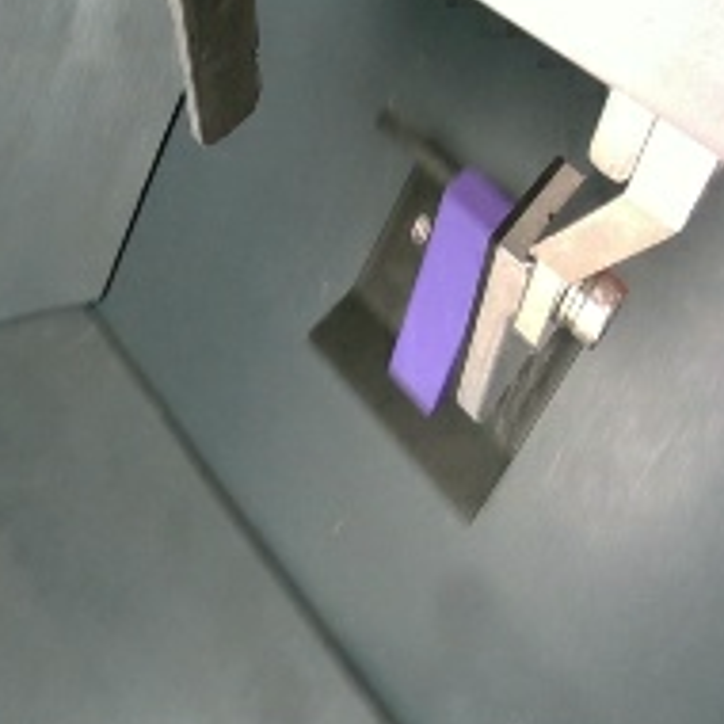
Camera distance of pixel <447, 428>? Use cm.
33.4 centimeters
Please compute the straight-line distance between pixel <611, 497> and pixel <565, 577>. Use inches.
1.6 inches
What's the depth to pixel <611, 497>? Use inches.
12.7 inches
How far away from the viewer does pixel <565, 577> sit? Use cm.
33.3 centimeters
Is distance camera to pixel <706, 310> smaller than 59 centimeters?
yes
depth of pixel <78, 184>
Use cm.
41.5 centimeters
